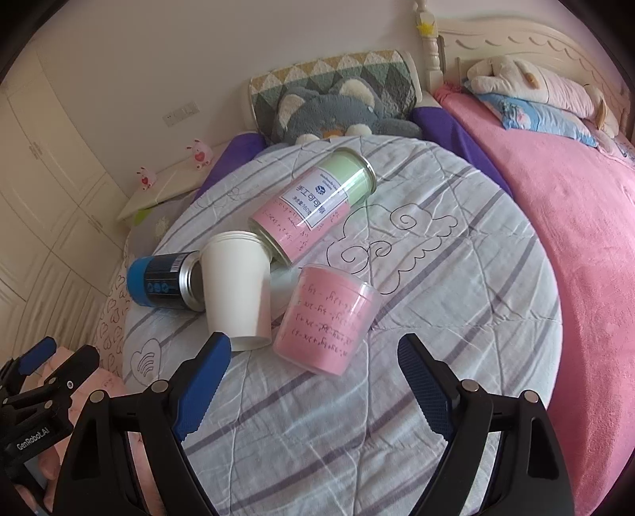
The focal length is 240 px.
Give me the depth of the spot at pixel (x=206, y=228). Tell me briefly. The spot at pixel (x=206, y=228) sits 0.334 metres from the camera.
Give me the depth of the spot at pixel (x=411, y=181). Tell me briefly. The spot at pixel (x=411, y=181) sits 0.273 metres from the camera.
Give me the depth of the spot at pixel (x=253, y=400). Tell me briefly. The spot at pixel (x=253, y=400) sits 0.184 metres from the camera.
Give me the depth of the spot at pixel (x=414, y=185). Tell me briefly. The spot at pixel (x=414, y=185) sits 0.268 metres from the camera.
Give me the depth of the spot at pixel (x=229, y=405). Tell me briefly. The spot at pixel (x=229, y=405) sits 0.184 metres from the camera.
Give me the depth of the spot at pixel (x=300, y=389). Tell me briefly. The spot at pixel (x=300, y=389) sits 0.180 metres from the camera.
